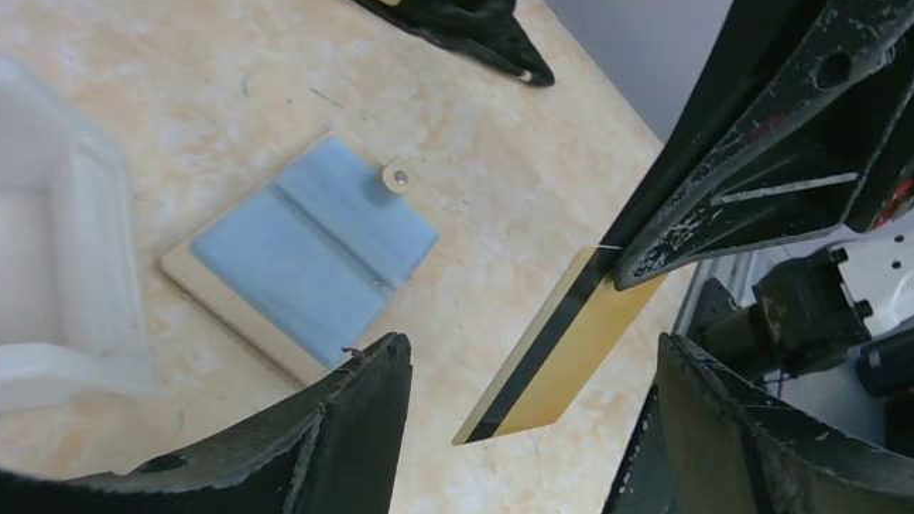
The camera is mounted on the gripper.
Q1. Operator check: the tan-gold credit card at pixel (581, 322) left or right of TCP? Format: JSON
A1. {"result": "right"}

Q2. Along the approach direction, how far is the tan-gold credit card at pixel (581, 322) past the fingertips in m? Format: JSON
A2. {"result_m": 0.031}

